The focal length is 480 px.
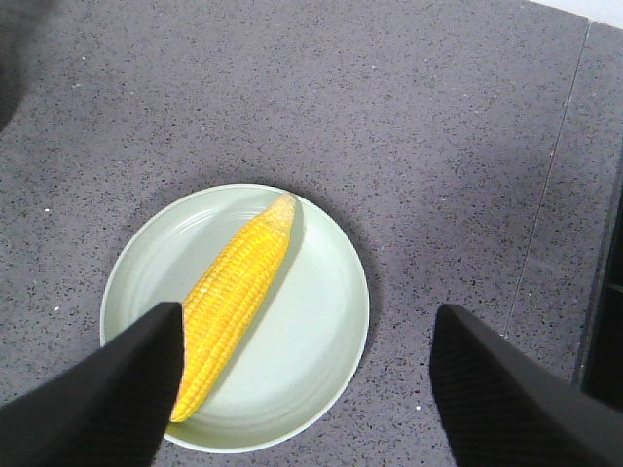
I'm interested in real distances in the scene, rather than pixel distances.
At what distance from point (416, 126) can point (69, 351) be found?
338 mm

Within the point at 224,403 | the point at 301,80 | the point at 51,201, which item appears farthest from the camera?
the point at 301,80

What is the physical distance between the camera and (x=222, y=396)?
336 mm

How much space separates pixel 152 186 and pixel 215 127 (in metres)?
0.078

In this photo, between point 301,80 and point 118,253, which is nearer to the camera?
point 118,253

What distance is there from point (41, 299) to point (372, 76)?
34.6 centimetres

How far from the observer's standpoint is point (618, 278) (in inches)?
14.95

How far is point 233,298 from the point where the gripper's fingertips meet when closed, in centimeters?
21.9

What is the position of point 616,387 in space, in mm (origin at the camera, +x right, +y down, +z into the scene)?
(224, 123, 352)

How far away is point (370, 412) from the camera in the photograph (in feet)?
1.105

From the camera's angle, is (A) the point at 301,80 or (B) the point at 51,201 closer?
(B) the point at 51,201

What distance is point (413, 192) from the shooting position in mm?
409

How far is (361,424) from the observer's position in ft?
1.095

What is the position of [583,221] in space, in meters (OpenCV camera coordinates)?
(0.223, 0.001, 0.395)

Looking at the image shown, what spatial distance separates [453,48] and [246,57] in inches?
7.97

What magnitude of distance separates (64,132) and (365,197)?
283mm

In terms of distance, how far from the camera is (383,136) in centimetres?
43.3

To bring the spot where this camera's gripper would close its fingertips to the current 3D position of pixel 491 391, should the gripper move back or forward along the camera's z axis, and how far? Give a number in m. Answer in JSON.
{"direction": "back", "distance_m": 0.033}

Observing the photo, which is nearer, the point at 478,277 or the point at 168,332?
the point at 168,332

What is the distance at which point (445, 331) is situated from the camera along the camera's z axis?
109mm

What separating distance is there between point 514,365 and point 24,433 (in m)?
0.079

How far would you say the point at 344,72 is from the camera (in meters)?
0.465

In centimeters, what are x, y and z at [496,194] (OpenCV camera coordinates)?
(15.7, -2.2, 40.5)

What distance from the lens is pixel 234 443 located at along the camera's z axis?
31.2cm

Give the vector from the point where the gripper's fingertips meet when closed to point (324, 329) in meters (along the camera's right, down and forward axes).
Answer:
(0.011, 0.050, 0.231)

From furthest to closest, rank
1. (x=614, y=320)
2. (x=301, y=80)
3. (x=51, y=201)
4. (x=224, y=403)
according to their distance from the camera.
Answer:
(x=301, y=80), (x=51, y=201), (x=614, y=320), (x=224, y=403)

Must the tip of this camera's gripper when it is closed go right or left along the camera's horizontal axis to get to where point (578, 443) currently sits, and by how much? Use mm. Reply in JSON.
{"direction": "right", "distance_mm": 35}
